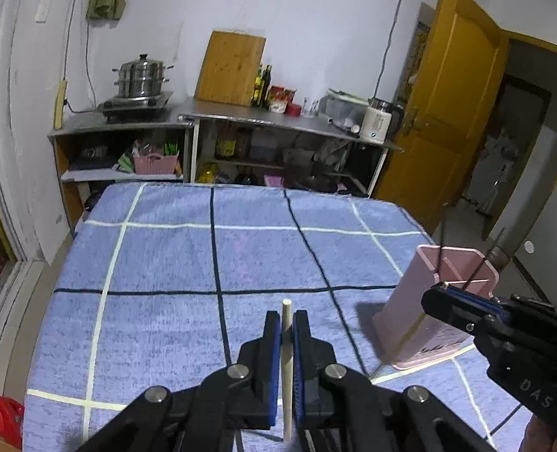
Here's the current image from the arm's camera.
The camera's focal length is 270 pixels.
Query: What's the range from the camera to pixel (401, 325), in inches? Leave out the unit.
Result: 11.7
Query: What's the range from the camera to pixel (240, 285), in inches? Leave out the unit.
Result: 14.5
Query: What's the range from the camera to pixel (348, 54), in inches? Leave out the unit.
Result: 55.4
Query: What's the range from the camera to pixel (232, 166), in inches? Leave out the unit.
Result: 64.0
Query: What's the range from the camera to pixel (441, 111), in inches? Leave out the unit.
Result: 53.6
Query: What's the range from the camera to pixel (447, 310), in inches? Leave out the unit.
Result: 5.1
